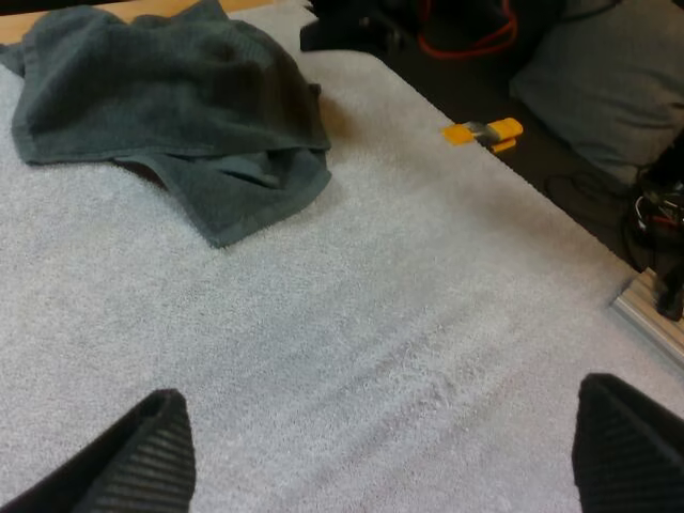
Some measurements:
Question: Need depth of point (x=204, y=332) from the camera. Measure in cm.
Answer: 46.5 cm

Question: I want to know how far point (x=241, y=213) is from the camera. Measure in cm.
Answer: 54.0 cm

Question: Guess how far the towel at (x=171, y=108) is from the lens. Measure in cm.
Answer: 54.3 cm

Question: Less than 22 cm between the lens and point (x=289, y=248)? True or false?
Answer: false

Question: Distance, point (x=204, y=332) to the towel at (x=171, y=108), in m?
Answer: 0.200 m

